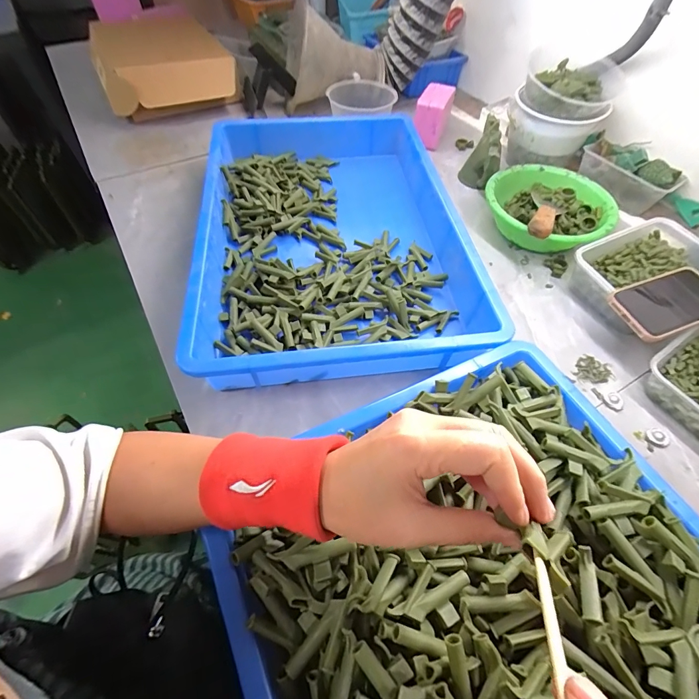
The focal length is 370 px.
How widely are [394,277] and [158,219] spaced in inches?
17.31

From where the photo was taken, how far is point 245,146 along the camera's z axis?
687 millimetres

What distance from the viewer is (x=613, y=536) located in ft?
0.948

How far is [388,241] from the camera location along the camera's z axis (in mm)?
602

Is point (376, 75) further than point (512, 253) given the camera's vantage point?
Yes

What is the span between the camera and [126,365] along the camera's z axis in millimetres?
1441

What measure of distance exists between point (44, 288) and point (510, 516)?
2.012m

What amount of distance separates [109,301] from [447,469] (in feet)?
5.719

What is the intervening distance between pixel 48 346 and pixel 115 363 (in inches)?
9.80

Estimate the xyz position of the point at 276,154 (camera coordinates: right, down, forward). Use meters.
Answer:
(-0.143, -0.384, 0.731)

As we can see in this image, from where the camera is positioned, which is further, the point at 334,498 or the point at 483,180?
the point at 483,180

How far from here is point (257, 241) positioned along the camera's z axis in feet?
1.950

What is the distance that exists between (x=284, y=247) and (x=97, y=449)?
40.9 cm

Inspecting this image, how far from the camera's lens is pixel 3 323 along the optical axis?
4.888 feet

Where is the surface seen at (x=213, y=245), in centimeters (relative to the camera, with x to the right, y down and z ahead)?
(-19.8, -15.2, 53.8)

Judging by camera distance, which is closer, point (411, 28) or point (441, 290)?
point (441, 290)

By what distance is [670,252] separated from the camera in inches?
21.94

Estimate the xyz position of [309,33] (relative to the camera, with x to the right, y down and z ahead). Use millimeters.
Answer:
(-76, -595, 697)

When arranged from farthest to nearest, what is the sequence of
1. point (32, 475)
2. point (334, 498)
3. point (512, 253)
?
point (512, 253)
point (32, 475)
point (334, 498)

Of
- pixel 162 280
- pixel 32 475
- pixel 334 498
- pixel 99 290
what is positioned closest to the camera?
pixel 334 498

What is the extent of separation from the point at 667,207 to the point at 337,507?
867 mm

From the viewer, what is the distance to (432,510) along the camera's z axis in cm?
20.4

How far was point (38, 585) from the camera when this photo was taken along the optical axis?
0.939 feet
